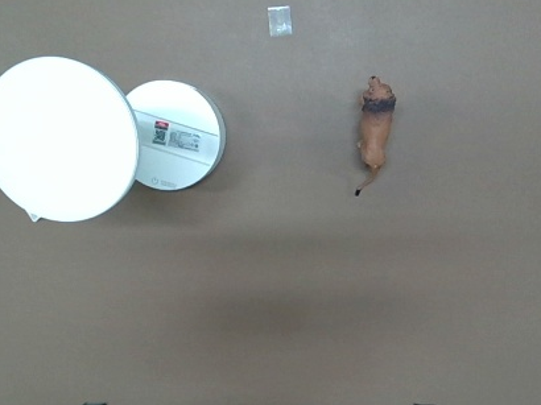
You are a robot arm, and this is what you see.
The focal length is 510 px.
### Compute the depth of the lion statue located at (374, 132) in camera coordinates. Report lengths in inches. Number only.
20.7

### The lion statue located at (374, 132) from the surface at (453, 248), distance in inches? Number only.
6.9

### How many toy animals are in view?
Just one

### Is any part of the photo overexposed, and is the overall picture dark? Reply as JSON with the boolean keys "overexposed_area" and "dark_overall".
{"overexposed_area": true, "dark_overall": false}

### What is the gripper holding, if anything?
Nothing

